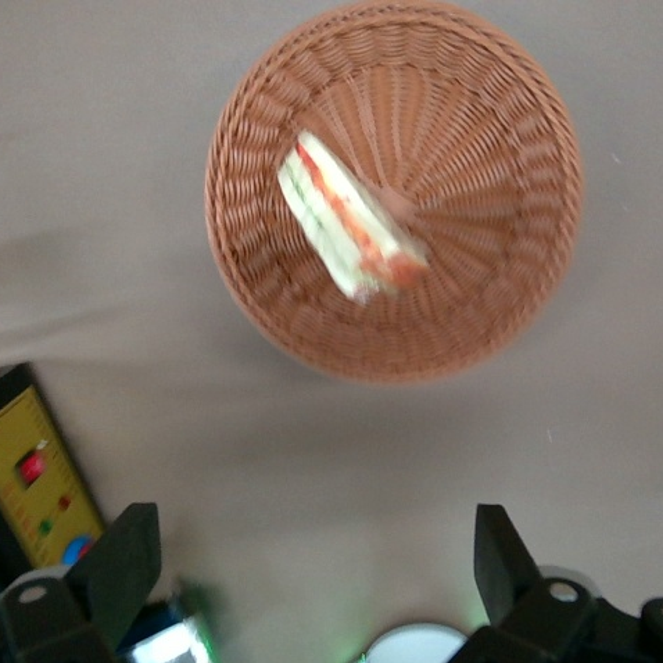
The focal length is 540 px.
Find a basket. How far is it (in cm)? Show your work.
Position in the image: (443, 114)
Endpoints: (205, 192), (580, 192)
Apparent size = 580 - 205 = 375 px
Actual size ≈ 28.9 cm
Distance from the camera = focal length × actual size / apparent size = 540 × 28.9 / 375 = 41.6 cm
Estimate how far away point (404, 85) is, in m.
0.427
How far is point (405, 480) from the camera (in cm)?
57.7
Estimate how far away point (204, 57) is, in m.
0.428
